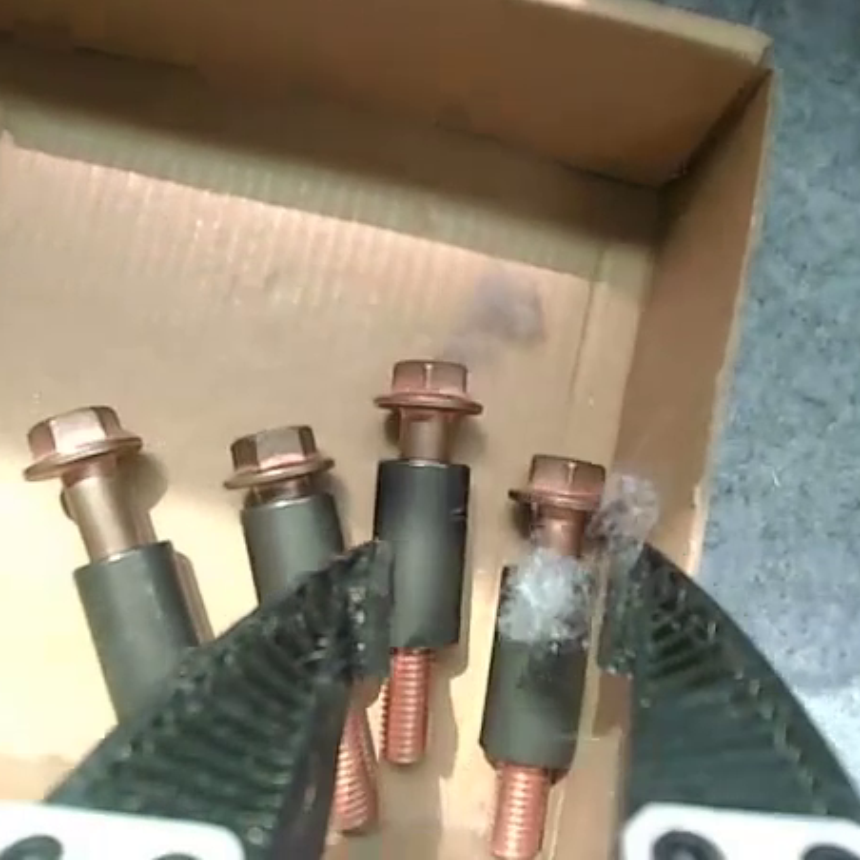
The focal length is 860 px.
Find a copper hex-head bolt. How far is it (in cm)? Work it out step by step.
Location: (78, 446)
Edge pixels: (77, 410), (96, 559)
Size in pixels = sqrt((96 - 77)^2 + (559 - 410)^2) = 150 px
Physical size: about 2.7 cm
Depth = focal length * physical size / size in pixels = 860 * 2.7 / 150 = 15.5 cm
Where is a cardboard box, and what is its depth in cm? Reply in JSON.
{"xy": [187, 185], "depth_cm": 17.7}
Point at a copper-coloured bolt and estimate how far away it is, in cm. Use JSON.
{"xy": [522, 801], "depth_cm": 15.2}
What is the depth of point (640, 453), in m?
0.159
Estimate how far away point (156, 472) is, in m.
0.170
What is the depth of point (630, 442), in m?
0.166
